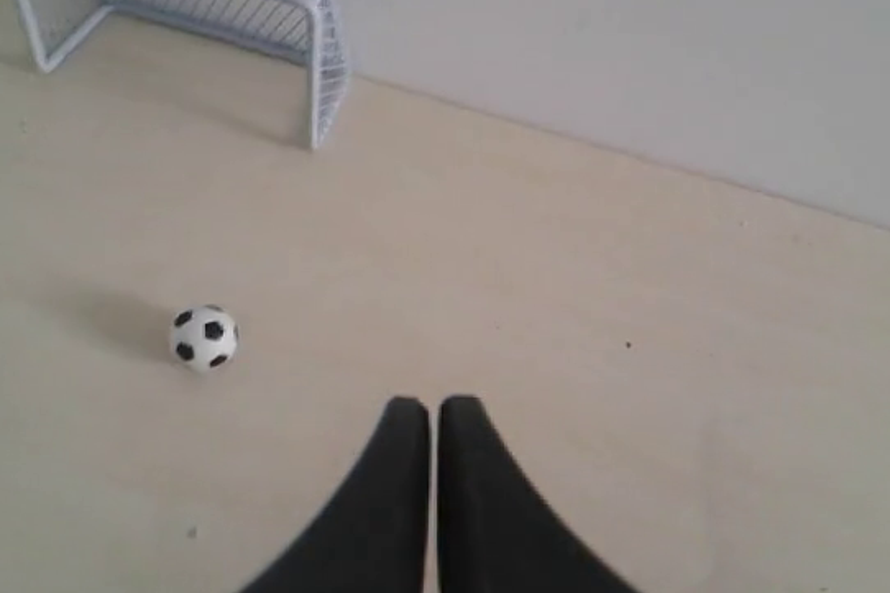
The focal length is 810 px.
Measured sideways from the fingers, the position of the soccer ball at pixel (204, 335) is 12cm left.
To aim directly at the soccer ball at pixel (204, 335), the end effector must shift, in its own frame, down.
